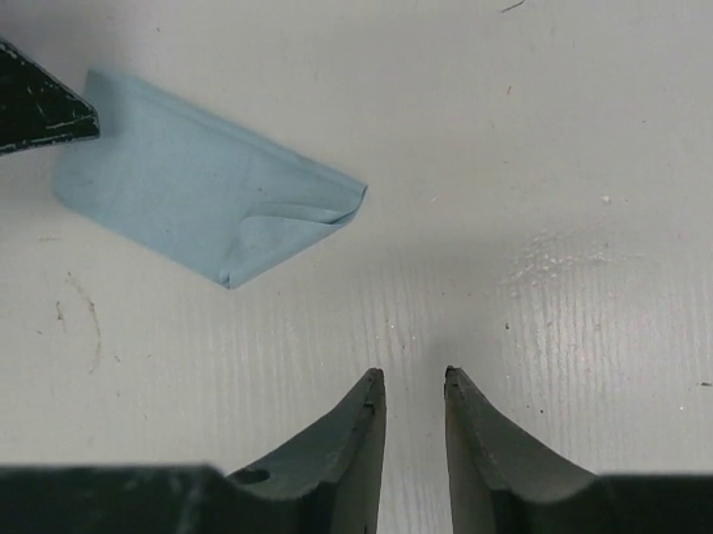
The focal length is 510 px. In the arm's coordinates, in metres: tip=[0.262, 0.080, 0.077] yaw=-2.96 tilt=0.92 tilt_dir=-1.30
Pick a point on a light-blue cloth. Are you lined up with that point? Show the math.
Light-blue cloth: at (175, 176)
Where the gripper would land if it went straight down: (436, 361)
Gap right in the image ≈ -0.124 m
Gap up in the image ≈ 0.086 m
Image right, in the arm's axes = (cos(yaw), sin(yaw)) = (cos(-2.96), sin(-2.96)) = (-0.984, -0.181)
Image up, in the arm's axes = (-sin(yaw), cos(yaw)) = (0.181, -0.984)
Move = gap right * image right + gap up * image up = -0.124 * (-0.984, -0.181) + 0.086 * (0.181, -0.984) = (0.138, -0.062) m
Goal = tip + move = (0.262, 0.080) + (0.138, -0.062) = (0.400, 0.018) m
Length of the move = sqrt(0.138^2 + (-0.062)^2) = 0.151 m
Lined up (within 0.02 m)? 0.151 >= 0.02, so no
